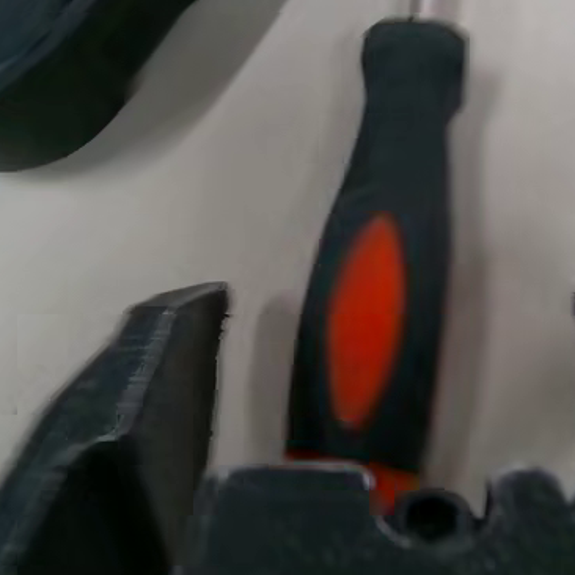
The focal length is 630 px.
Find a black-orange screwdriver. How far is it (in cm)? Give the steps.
Location: (371, 324)
Opposite edges: (336, 200), (450, 215)
Span in the image = sqrt((450 - 336)^2 + (215 - 200)^2) = 115 px
True span: about 2.1 cm
Depth = focal length * true span / span in the image = 630 * 2.1 / 115 = 11.5 cm
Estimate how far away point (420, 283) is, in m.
0.109
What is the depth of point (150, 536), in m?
0.064
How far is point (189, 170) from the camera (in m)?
0.127
